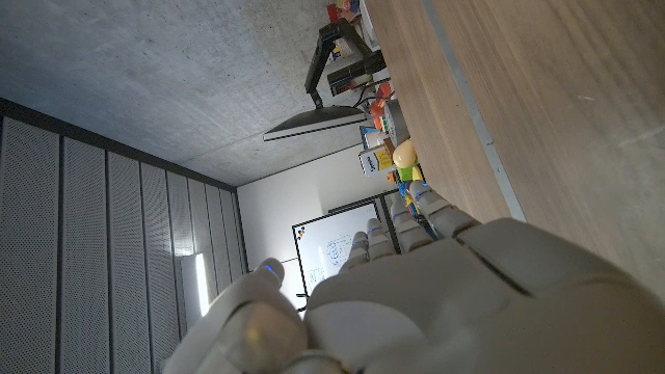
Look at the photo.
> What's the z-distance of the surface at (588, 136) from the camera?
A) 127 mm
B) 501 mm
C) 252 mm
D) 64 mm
A
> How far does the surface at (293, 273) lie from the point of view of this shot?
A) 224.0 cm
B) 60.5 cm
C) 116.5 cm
A
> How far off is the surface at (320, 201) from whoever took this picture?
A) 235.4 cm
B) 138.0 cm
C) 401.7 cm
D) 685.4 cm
A
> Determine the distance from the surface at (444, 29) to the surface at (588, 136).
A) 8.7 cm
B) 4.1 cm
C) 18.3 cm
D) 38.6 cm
C
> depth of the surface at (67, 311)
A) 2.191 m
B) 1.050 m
B
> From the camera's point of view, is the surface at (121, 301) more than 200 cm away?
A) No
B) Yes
A
